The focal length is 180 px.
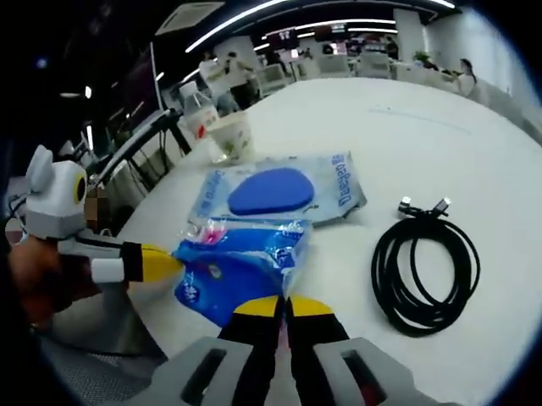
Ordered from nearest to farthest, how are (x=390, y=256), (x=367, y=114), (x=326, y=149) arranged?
(x=390, y=256) → (x=326, y=149) → (x=367, y=114)

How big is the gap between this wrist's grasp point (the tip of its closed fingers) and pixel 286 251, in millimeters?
26

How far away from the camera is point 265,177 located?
24.1cm

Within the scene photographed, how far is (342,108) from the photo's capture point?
390 mm

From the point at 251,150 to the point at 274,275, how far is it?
24.6 cm

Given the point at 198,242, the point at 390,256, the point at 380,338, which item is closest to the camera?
the point at 380,338

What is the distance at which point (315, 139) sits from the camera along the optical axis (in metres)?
0.303

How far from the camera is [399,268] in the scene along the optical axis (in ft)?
0.410

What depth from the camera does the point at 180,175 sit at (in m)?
0.378

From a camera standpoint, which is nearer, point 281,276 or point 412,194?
point 281,276

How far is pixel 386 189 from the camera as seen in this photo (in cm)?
18.5

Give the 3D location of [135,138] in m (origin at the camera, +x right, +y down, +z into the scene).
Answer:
(-0.370, -0.189, 0.326)

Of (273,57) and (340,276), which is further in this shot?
(273,57)

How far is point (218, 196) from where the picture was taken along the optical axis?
24.4 cm

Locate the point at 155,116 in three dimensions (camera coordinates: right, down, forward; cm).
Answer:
(-35.4, -27.3, 37.1)

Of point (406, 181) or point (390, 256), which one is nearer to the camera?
point (390, 256)

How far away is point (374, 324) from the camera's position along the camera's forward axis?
103 mm

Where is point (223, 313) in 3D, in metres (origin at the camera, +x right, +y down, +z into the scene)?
(-0.046, 0.086, 0.128)

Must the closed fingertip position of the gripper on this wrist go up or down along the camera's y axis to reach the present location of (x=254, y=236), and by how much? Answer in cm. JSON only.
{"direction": "up", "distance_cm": 3.4}

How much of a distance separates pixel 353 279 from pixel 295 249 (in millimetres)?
57

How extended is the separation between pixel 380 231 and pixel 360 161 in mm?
120

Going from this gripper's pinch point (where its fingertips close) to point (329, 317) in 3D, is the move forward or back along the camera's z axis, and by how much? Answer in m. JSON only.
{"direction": "back", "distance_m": 0.053}

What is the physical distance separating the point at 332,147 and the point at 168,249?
297 millimetres

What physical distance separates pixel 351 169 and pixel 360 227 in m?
0.068

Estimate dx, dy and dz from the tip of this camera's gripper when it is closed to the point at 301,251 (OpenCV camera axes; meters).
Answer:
(0.006, -0.024, 0.007)

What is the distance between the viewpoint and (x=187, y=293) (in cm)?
15.2

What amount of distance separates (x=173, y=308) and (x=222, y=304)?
84 mm
